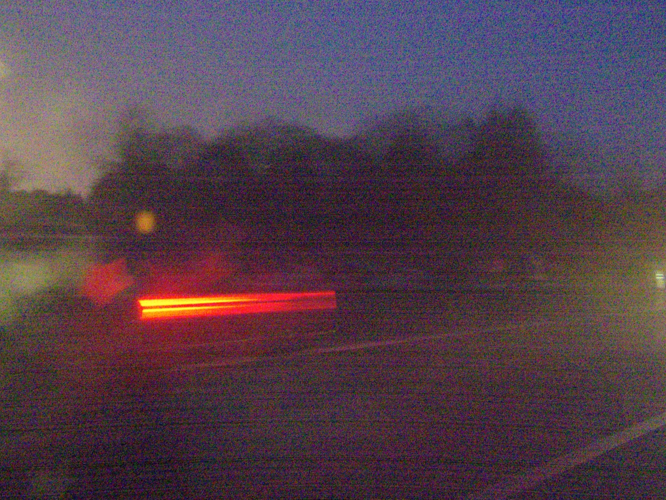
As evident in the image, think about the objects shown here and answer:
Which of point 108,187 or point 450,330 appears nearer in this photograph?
point 450,330

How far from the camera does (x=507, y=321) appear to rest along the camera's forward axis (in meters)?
9.13

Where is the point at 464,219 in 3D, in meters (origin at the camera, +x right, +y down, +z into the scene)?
(8.18, -1.82, 25.79)

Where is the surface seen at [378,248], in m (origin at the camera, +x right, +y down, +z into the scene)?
(2.42, -0.08, 21.89)

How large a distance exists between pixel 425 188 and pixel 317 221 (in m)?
7.11

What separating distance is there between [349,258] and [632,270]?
54.8 ft

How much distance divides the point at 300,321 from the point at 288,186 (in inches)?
912

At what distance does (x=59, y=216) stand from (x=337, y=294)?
26.9 ft

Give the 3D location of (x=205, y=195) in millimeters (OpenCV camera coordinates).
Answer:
(-8506, -3513, 27138)

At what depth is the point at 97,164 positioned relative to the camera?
1496 inches

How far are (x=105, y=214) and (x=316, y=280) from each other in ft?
103

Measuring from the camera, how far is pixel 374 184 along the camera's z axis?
2543cm

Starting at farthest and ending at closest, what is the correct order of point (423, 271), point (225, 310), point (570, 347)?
1. point (423, 271)
2. point (570, 347)
3. point (225, 310)

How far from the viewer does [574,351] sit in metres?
6.56

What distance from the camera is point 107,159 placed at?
4011 centimetres

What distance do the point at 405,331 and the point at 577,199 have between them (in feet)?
123

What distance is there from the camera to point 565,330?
8.28m

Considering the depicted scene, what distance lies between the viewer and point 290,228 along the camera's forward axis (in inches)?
936

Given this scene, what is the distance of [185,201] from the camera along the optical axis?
26315 millimetres

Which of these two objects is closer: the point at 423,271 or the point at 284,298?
the point at 284,298

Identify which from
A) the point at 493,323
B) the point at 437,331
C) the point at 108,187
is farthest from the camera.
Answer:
the point at 108,187

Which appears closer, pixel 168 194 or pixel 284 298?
pixel 284 298

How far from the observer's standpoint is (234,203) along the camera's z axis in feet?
84.7
